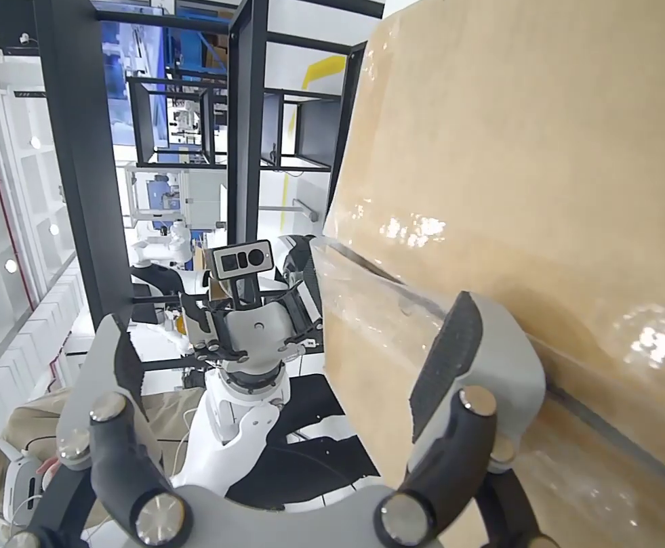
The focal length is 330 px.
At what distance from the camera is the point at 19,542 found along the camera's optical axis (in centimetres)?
4.6

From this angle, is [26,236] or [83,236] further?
[26,236]

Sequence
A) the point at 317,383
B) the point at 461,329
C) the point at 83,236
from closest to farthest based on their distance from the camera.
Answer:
the point at 461,329 → the point at 83,236 → the point at 317,383

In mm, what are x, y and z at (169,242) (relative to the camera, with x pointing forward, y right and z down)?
(1506, -792, -136)

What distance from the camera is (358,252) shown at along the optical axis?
180 millimetres

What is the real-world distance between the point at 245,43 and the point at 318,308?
2.013ft

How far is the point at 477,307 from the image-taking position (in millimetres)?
87

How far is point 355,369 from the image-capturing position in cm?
20.8

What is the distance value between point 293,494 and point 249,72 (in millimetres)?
977

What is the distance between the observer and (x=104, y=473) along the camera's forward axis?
5.7 centimetres

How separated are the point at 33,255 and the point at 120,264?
4960 mm

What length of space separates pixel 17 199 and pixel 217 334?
5554 millimetres

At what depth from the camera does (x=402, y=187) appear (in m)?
0.143

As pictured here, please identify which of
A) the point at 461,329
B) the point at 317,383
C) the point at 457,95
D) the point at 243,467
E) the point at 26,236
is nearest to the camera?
the point at 461,329

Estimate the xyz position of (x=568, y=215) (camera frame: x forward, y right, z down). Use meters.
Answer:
(0.082, 0.056, -0.014)

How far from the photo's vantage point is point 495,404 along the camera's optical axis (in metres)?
0.070

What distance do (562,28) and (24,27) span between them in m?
3.785

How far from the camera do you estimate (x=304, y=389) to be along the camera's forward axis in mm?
958

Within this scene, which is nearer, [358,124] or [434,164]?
[434,164]

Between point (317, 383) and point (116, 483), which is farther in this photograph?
point (317, 383)

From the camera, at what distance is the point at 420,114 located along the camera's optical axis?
131mm

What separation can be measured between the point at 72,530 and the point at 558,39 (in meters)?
0.161

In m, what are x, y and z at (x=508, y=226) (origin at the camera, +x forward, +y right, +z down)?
(0.096, 0.049, -0.013)
